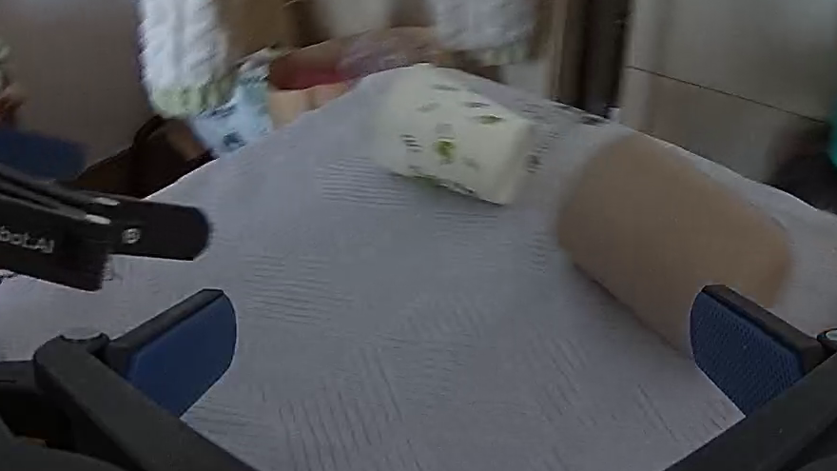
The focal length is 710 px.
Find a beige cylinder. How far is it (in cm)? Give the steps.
Location: (644, 220)
Endpoints: (628, 306), (716, 181)
Size in the image = √((716 - 628)² + (306 - 181)²) = 153 px
True size ≈ 7.1 cm
Depth = focal length · true size / size in the image = 710 · 7.1 / 153 = 32.9 cm
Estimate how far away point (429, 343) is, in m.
0.316
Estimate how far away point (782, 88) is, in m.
0.894
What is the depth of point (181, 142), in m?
1.389
